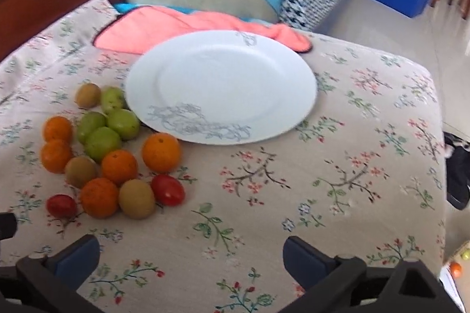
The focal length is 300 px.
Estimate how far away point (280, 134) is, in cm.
27.1
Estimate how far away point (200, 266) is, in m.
0.20
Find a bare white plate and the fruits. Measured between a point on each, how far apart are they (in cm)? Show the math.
Bare white plate: at (280, 66), depth: about 32.5 cm
Fruits: at (110, 155), depth: about 24.1 cm
Difference across the image: about 20.1 cm
Depth difference = 32.5 - 24.1 = 8.4 cm
Distance = sqrt(difference across the image^2 + depth difference^2) = sqrt(20.1^2 + 8.4^2) = 21.8 cm
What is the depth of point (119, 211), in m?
0.23
